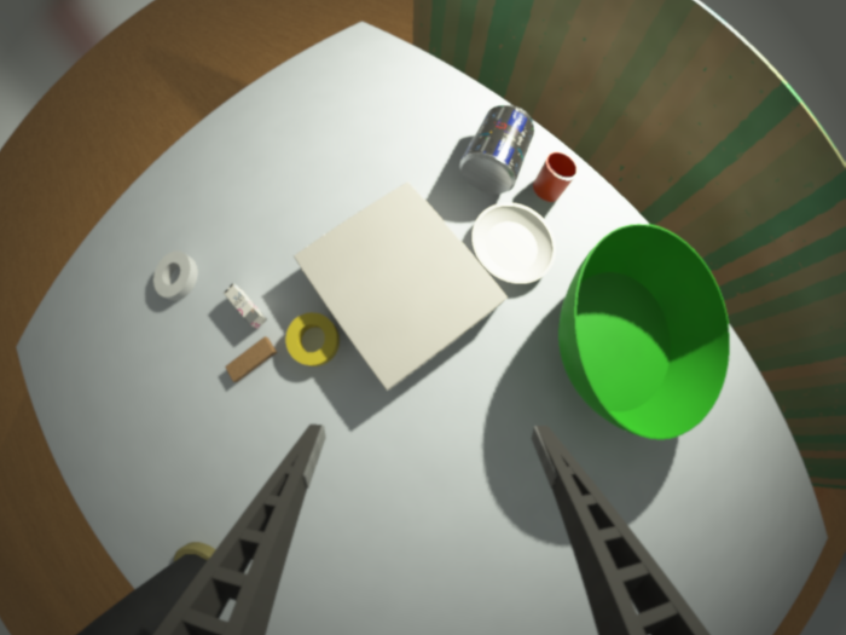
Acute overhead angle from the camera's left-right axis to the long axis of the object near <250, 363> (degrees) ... 37 degrees
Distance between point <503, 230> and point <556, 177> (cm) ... 9.8 cm
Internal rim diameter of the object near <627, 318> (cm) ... 23.5 cm
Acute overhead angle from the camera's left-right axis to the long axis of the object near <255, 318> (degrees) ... 42 degrees
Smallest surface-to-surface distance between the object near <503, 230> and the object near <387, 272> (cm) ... 1.2 cm
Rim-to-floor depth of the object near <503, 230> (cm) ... 1.5 cm
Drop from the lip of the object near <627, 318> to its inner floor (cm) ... 9.4 cm
